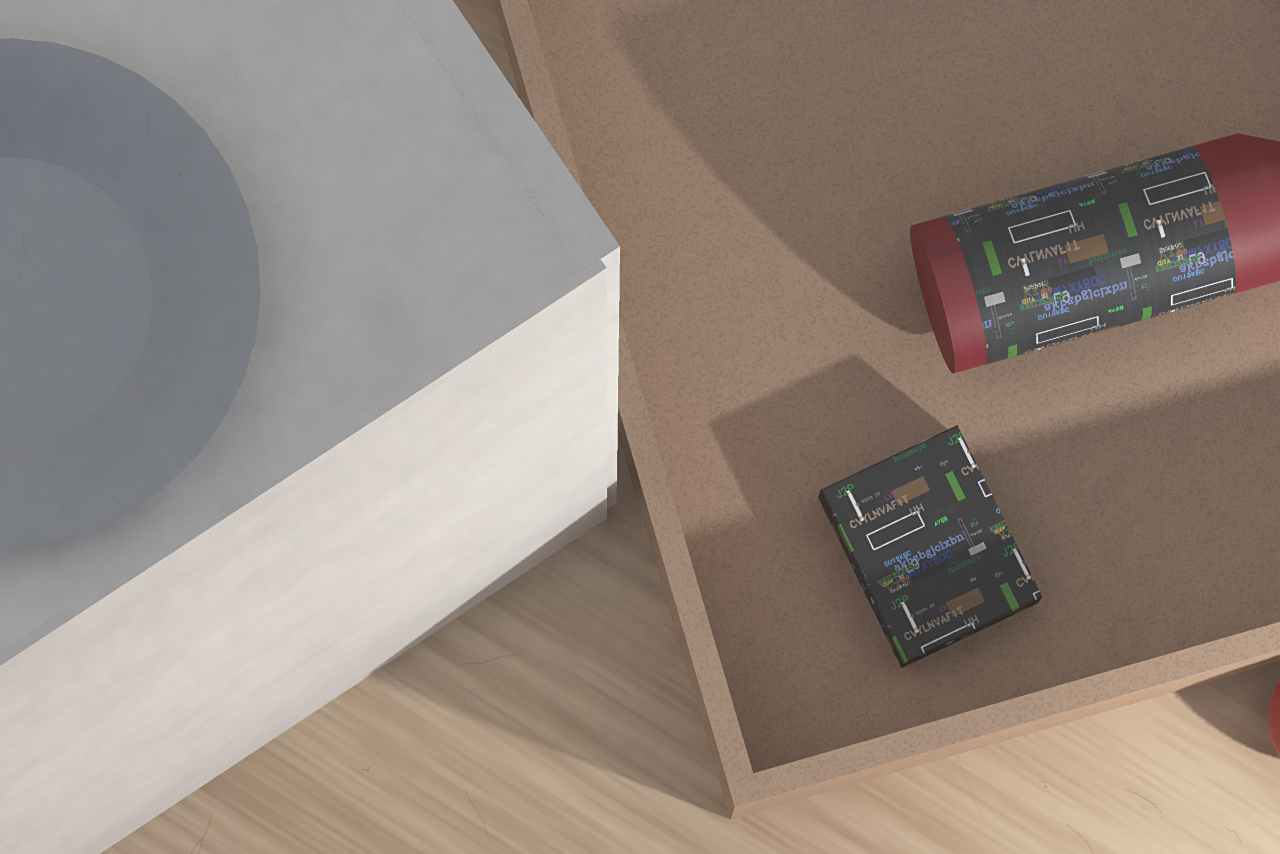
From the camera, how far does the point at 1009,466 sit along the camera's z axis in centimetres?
221.3

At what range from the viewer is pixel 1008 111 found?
7.343 ft

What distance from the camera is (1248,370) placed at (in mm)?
2220

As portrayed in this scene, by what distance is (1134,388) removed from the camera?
2219mm

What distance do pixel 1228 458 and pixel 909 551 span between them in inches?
6.17

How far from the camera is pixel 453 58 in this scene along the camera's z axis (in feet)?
5.30

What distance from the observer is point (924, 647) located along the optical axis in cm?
217.3

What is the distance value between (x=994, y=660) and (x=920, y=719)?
4.3cm

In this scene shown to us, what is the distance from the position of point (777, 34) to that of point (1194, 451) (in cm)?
27.1

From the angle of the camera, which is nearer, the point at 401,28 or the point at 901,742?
the point at 401,28

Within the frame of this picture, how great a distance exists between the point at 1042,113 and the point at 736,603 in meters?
0.27

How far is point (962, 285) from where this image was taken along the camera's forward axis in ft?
7.07

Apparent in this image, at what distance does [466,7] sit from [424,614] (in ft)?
0.99

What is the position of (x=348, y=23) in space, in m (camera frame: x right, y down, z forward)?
(-0.097, -0.134, 1.618)

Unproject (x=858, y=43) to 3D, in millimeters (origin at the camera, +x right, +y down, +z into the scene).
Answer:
(101, -177, 2243)

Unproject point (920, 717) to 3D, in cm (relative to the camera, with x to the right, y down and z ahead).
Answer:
(12.7, 13.1, 219.5)

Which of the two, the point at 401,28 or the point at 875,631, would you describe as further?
the point at 875,631

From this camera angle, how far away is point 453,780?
7.192ft

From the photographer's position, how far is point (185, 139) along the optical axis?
62.74 inches

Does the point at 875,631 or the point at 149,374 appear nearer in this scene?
the point at 149,374

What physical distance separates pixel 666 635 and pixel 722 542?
49 mm
